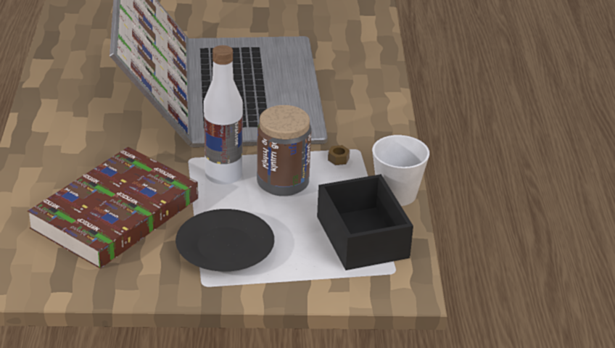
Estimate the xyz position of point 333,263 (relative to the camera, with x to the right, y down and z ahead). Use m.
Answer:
(0.038, 0.133, 1.833)

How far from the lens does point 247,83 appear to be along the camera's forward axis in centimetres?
220.2

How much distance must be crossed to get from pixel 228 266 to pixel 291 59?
1.947 ft

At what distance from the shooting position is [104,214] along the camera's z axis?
185.5 cm

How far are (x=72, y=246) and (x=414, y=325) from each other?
0.515 m

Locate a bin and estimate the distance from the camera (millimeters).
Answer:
(363, 214), 1925 millimeters

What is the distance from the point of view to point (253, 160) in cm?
203.6

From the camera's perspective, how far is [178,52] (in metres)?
2.225

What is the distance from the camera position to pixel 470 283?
272.2 cm

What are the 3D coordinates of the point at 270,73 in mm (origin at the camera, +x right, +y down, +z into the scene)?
(-66, -181, 2234)

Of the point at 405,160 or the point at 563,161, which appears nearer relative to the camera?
the point at 405,160

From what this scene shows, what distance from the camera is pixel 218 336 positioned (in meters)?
2.560

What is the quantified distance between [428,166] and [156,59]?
3.709ft

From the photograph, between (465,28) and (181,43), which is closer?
(181,43)

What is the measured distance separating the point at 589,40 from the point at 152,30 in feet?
5.945

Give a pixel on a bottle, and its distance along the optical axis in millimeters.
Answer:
[223,122], 1910 millimeters

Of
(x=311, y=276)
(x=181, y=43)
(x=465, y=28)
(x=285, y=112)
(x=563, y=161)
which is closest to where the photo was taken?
(x=311, y=276)

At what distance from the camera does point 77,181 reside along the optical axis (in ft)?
6.297

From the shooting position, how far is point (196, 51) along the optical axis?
2287 mm
